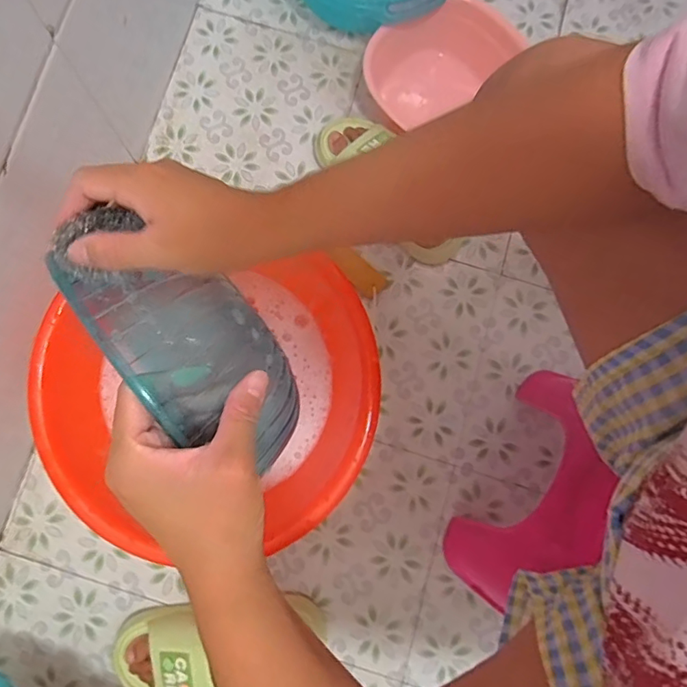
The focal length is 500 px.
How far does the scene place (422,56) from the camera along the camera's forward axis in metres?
0.845

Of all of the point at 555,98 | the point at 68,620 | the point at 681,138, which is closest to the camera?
the point at 681,138

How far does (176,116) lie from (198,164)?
93 millimetres

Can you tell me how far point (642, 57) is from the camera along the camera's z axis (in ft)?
0.782

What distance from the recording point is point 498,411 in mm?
803

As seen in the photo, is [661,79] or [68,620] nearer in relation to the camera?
[661,79]

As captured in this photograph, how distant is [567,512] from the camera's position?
0.567 metres

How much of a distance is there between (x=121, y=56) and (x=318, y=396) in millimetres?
663

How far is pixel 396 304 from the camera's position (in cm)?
78.5

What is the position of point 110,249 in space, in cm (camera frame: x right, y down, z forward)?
(-12.8, -5.1, 25.3)

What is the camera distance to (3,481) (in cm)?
66.1

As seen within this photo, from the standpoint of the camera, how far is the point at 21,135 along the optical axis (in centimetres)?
45.8

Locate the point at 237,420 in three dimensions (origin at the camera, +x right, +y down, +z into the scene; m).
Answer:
(-0.057, 0.039, 0.258)

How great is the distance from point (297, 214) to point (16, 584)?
0.734 metres

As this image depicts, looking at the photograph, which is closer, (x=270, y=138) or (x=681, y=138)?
(x=681, y=138)

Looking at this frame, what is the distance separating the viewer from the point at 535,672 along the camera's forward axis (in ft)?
1.297

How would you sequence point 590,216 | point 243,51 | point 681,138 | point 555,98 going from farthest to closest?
point 243,51 → point 590,216 → point 555,98 → point 681,138

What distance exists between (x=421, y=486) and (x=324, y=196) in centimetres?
60.2

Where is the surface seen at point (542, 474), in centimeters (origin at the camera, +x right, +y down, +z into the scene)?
(28.8, 19.0, 80.6)

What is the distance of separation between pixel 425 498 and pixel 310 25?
2.641ft

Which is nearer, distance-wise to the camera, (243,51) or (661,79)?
(661,79)

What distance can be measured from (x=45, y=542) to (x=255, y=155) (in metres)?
0.669

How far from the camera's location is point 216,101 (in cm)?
78.5
